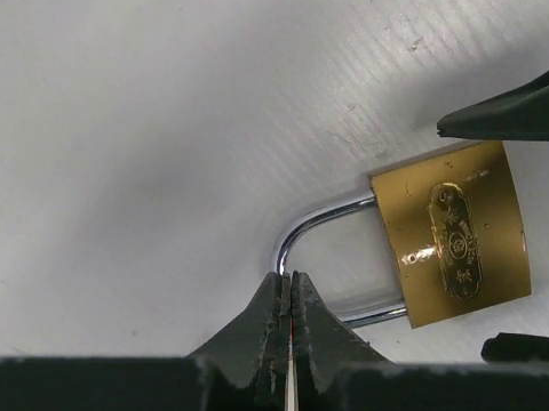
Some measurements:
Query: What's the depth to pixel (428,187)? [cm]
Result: About 16.4 centimetres from the camera.
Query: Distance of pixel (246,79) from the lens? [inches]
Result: It's about 6.8 inches away.
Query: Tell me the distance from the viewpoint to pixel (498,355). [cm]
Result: About 16.9 centimetres from the camera.
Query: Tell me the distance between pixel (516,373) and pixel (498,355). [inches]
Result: The distance is about 6.4 inches.
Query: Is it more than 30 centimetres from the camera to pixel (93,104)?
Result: Nope.
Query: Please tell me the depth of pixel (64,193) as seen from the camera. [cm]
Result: 18.7 centimetres.
